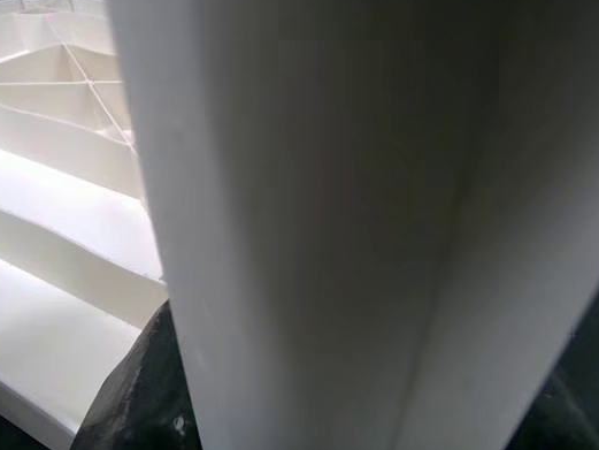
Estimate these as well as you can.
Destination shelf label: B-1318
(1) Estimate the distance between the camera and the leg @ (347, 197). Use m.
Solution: 0.048 meters
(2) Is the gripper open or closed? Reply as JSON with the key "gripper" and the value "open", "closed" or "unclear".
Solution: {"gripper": "unclear"}
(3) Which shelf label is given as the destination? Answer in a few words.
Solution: Shelf B-1318
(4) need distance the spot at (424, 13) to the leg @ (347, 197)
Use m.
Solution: 0.018 meters
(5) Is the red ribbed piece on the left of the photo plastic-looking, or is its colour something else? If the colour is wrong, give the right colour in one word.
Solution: White
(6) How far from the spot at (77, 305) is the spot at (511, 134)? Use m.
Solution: 0.176 meters
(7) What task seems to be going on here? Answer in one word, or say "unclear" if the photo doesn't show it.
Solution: Unclear
